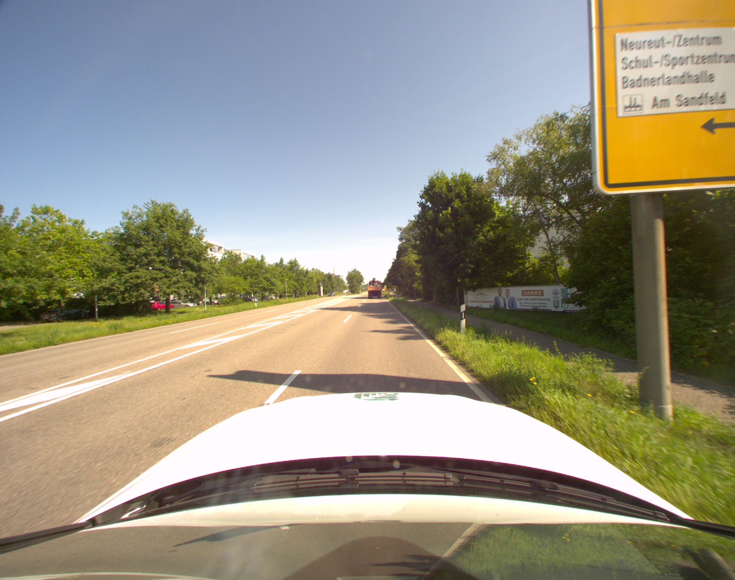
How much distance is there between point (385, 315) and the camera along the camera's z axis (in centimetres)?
1580

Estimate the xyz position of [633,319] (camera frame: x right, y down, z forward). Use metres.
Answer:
(6.32, 0.74, 6.67)

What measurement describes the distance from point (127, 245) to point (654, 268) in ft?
120

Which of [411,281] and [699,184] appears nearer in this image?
[699,184]

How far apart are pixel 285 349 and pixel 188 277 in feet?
85.6

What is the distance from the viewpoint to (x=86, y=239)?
33416 mm

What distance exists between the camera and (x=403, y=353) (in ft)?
21.3

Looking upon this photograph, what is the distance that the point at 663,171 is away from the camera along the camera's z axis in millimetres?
2954

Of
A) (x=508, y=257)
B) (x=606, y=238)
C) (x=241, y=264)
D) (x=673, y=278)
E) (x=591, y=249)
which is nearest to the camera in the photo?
(x=673, y=278)

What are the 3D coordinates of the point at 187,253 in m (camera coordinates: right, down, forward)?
(-19.96, -3.73, 29.56)

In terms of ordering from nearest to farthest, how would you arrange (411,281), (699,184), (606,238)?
(699,184) < (606,238) < (411,281)

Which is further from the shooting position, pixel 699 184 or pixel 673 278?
pixel 673 278

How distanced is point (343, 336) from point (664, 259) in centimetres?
860

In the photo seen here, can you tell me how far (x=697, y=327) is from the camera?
5089mm

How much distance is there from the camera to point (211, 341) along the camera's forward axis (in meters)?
8.73

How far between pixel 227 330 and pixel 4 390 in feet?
22.2

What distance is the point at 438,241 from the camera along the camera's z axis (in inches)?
736

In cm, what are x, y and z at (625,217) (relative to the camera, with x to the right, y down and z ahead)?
(633, -175, 688)

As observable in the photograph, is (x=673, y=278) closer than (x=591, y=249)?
Yes

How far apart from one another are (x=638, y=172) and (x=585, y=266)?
6.43 m

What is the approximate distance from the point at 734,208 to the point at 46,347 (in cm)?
2048

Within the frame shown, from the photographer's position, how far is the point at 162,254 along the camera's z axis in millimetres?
27612

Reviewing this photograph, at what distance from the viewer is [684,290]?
6.22 meters
